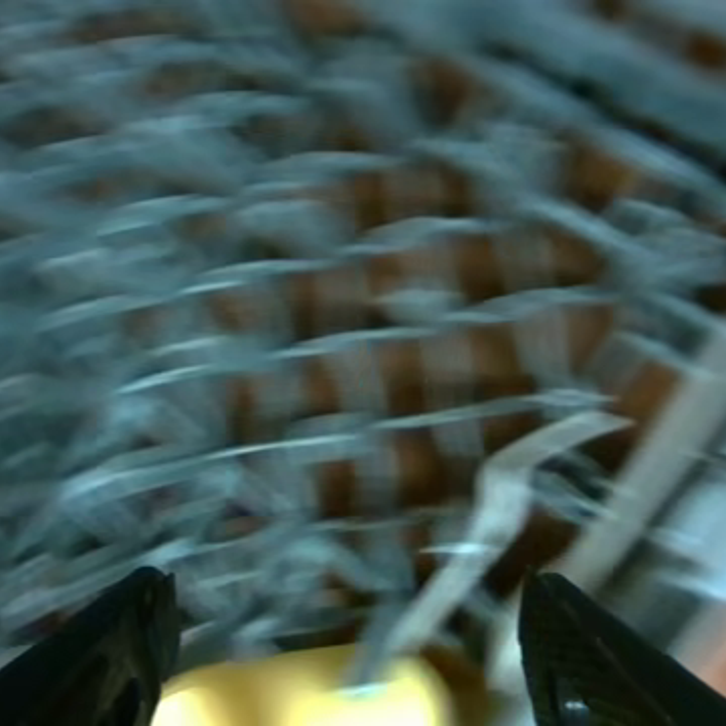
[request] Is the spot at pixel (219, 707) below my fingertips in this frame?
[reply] yes
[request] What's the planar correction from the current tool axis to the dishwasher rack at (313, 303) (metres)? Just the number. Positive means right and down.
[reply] (-0.017, 0.024)
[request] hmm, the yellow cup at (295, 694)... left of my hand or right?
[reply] left
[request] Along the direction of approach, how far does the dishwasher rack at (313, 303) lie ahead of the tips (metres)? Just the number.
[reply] 0.197
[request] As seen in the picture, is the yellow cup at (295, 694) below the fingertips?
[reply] yes
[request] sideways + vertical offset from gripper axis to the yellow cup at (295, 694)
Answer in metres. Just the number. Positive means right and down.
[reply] (-0.016, 0.103)
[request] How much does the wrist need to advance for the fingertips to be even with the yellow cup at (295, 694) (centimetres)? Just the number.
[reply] 6.6
